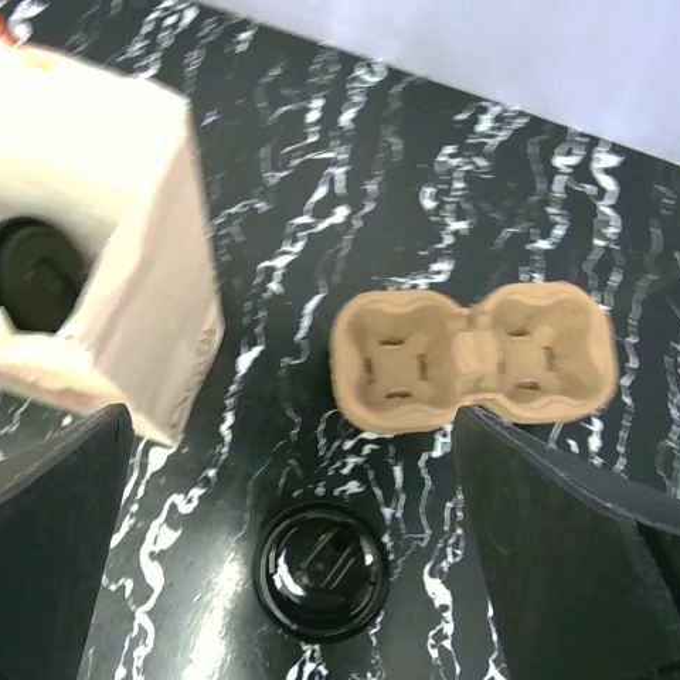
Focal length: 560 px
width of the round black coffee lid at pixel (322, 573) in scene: 87 millimeters
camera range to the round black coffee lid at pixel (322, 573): 370 millimeters
